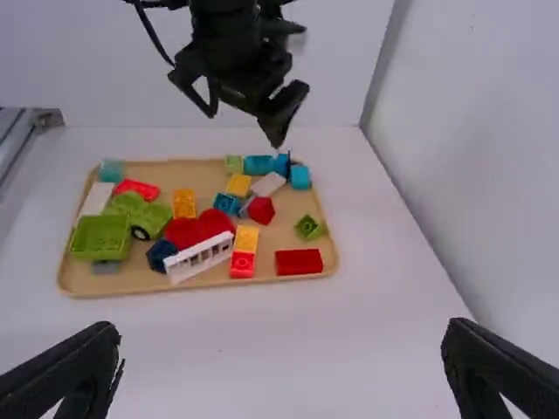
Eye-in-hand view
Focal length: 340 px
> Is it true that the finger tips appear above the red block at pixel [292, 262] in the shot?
no
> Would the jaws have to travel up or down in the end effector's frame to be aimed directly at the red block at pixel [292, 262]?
down
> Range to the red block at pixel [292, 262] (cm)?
about 47.6 cm
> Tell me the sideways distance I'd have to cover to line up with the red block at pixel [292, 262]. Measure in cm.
right by 1.4 cm
